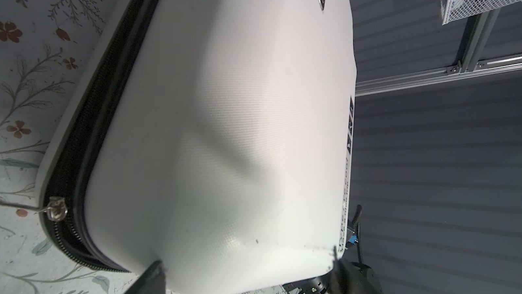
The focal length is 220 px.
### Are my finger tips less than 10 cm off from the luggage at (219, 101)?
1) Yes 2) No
1) Yes

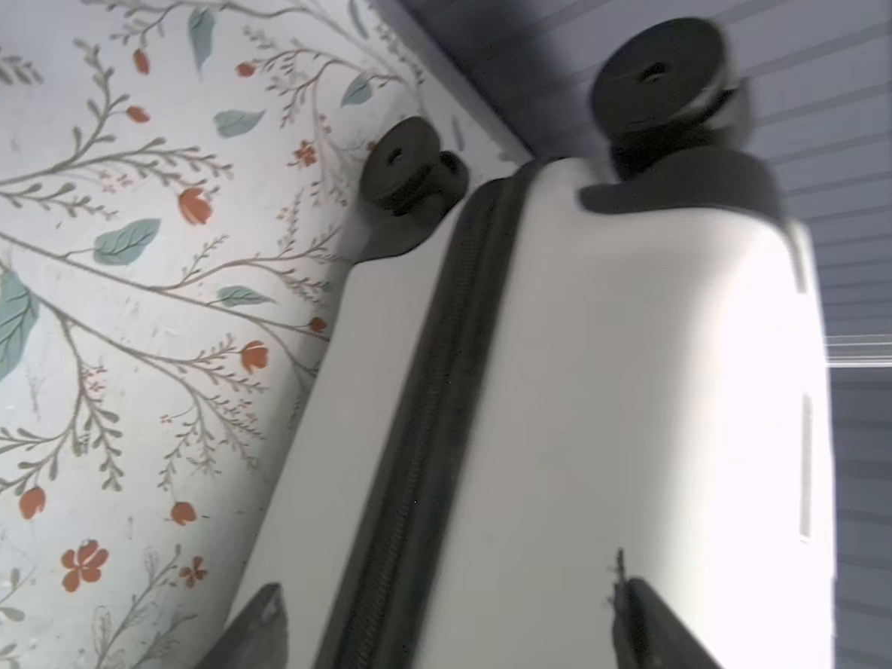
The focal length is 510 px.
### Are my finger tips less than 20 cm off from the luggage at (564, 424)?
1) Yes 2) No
1) Yes

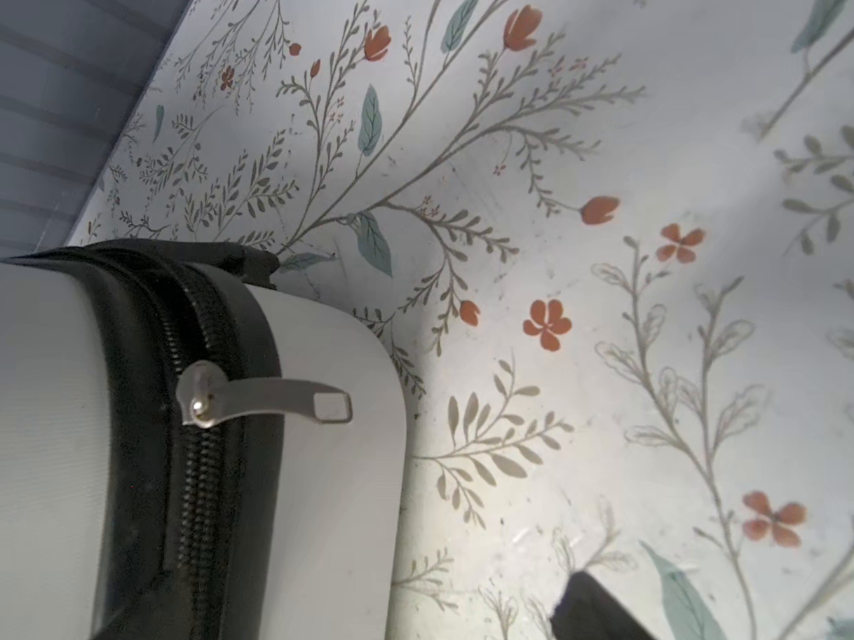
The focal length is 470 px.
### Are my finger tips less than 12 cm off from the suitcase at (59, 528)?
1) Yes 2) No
1) Yes

